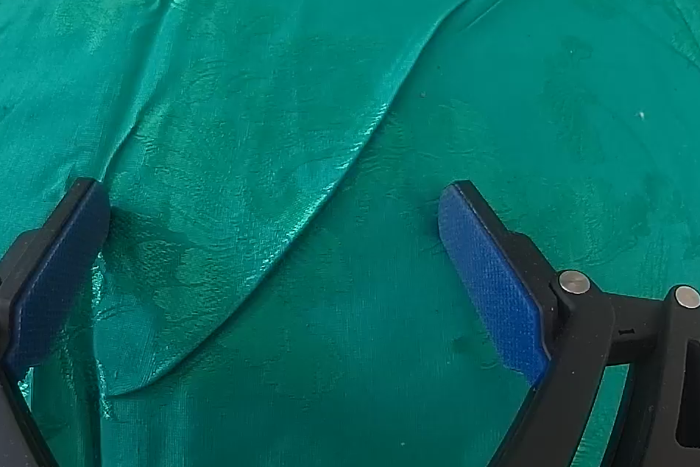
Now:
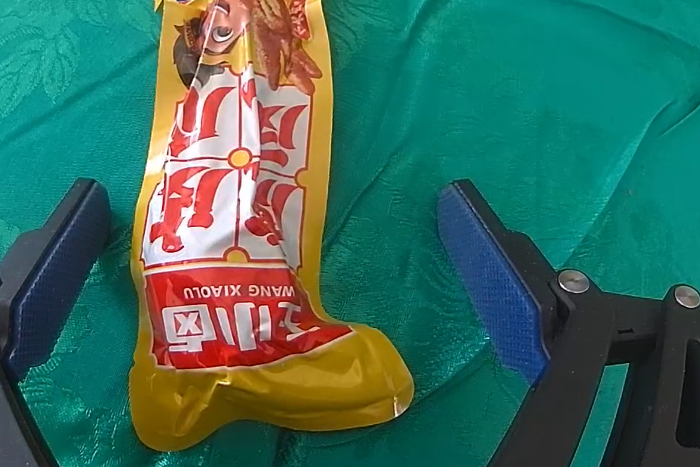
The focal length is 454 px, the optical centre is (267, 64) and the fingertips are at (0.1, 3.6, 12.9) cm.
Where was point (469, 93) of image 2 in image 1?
[218, 39]
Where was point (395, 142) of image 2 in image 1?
[145, 99]
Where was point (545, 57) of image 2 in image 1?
out of view
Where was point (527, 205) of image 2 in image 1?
[291, 131]
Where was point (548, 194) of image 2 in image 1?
[316, 115]
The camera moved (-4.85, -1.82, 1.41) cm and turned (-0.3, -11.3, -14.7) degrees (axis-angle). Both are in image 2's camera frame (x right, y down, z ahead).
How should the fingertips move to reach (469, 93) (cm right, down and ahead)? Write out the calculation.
In image 1: (218, 39)
Lens distortion: too large to triangulate
Depth by eye ≈ 13.5 cm
Right of the camera ≈ 6.4 cm
Down from the camera ≈ 0.9 cm
Offset = (right, down, depth) − fingertips = (6.4, 0.9, 13.5) − (0.1, 3.6, 12.9) = (6.3, -2.7, 0.6) cm
Between the fingers? no
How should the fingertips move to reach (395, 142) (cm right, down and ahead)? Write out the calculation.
In image 1: (145, 99)
Lens distortion: small
With the camera's turn undone = (145, 99) rotated by (0.3, 11.3, 14.7) degrees = (232, 76)
Disparity in x = 232 − 395 = -163 px
Pixels from centre = 232 − 267 = -35 px
Depth = (focal length × move right − pixels from centre × move ahead) ÷ disparity = (454 × (-4.85) − (-35) × 1.41) ÷ (-163) = (-2201.9 − (-49.35)) ÷ (-163) = -2152.55 ÷ (-163) = 13.2 cm
Right of the camera ≈ 3.9 cm
Down from the camera ≈ 2.4 cm
Offset = (right, down, depth) − fingertips = (3.9, 2.4, 13.2) − (0.1, 3.6, 12.9) = (3.8, -1.2, 0.3) cm
Between the fingers? maybe
